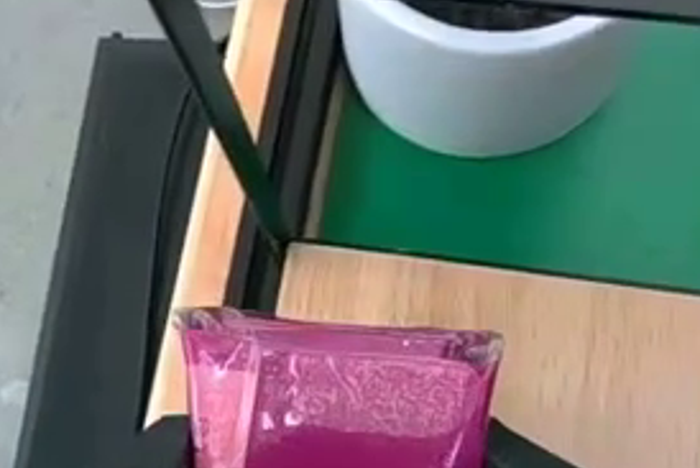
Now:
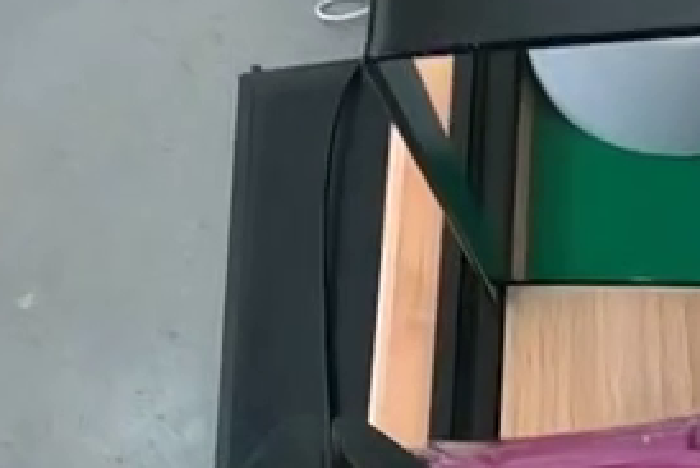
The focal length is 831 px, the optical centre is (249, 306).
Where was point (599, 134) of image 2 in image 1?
[395, 126]
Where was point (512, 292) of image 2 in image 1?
[293, 247]
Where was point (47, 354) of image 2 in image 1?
out of view
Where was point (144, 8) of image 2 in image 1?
out of view
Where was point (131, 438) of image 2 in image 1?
out of view
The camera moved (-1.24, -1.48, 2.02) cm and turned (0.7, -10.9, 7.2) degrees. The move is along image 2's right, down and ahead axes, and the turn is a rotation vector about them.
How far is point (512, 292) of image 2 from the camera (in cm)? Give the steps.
In image 1: (293, 247)
Lens distortion: small
Corrected for the turn = (293, 247) rotated by (-0.7, 10.9, -7.2) degrees = (447, 240)
Shift in x = 447 - 512 = -65 px
Pixels from centre = 447 - 249 = 198 px
Depth = (focal length * move right - pixels from centre * move ahead) / shift = (831 * (-1.24) - 198 * 2.02) / (-65) = (-1030.44 - 399.96) / (-65) = -1430.4 / (-65) = 22.0 cm
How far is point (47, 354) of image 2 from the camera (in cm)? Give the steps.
In image 1: out of view, so can't triangulate
Depth: about 132.1 cm
